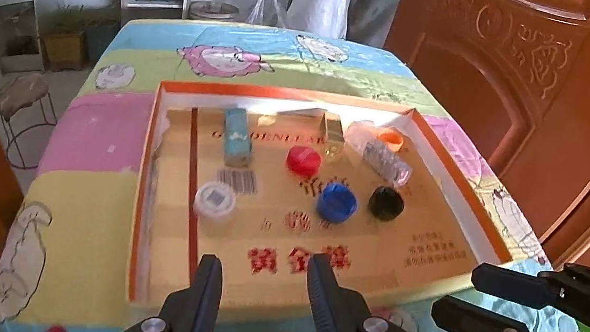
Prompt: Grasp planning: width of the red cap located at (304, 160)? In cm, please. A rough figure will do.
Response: 3

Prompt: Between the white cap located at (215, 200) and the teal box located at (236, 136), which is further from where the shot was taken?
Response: teal box

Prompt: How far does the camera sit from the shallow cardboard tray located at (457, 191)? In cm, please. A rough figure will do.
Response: 30

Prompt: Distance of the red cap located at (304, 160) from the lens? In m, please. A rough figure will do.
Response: 0.28

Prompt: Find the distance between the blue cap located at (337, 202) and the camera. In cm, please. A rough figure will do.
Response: 25

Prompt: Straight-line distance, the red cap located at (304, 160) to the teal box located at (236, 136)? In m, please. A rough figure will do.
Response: 0.06

